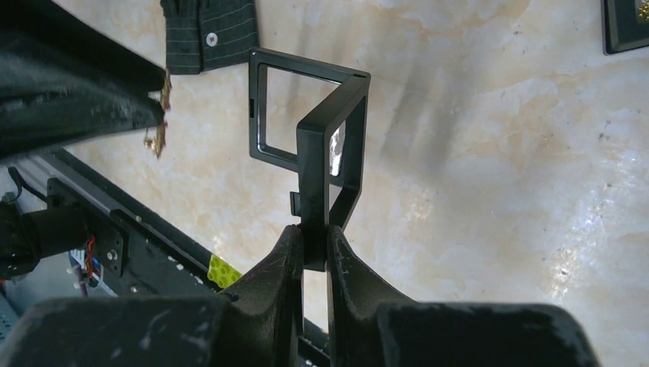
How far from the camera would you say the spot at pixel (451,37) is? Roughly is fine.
204 mm
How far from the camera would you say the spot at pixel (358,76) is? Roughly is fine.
165 mm
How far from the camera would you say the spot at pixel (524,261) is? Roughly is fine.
205 mm
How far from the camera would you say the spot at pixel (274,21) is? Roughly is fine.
266 mm
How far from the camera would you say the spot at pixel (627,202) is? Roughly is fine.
176 mm
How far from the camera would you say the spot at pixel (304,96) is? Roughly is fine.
264 mm
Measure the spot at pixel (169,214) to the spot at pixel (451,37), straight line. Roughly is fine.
335 mm
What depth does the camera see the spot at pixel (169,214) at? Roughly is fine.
378 mm
